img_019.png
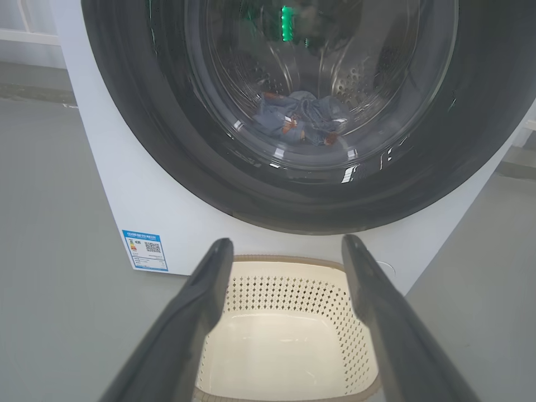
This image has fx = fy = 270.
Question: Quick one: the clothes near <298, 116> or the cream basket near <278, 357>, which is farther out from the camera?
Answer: cream basket

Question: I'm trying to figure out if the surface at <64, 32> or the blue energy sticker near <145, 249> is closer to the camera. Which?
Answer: surface at <64, 32>

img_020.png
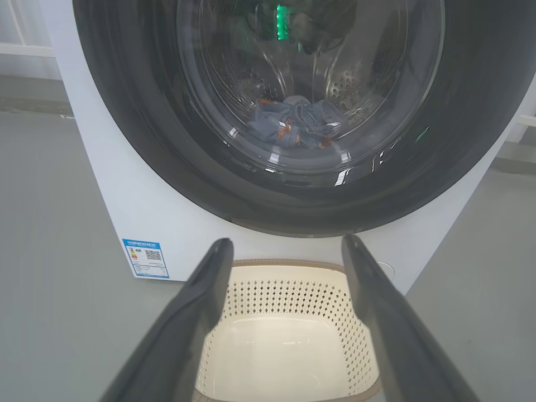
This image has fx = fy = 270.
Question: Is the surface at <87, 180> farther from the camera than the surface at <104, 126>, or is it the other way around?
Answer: surface at <87, 180>

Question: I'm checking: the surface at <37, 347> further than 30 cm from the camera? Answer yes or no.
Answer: Yes.

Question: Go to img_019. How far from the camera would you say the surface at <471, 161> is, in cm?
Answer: 29.1

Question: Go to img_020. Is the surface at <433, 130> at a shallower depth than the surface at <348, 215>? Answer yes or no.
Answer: Yes.

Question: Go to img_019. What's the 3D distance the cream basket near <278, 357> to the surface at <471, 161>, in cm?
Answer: 41.1

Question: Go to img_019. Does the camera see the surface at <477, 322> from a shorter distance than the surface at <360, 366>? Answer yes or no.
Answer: No.

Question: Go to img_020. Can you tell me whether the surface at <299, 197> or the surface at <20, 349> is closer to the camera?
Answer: surface at <299, 197>

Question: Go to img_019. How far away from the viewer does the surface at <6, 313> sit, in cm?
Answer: 47.4

